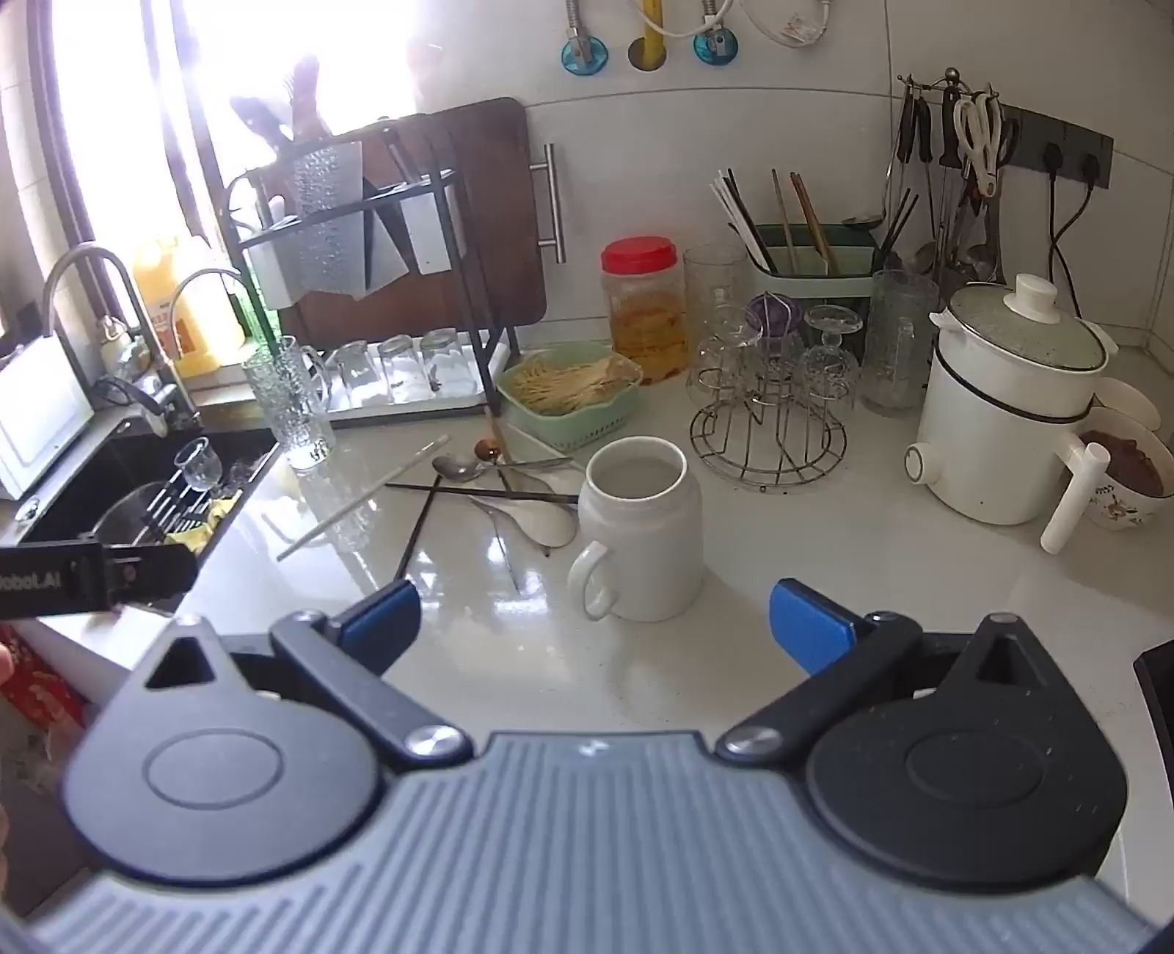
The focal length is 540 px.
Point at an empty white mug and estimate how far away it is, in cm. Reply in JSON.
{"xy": [640, 529], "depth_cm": 35.7}
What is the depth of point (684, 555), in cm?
38.2
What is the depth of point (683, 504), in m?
0.36
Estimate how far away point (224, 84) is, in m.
0.60
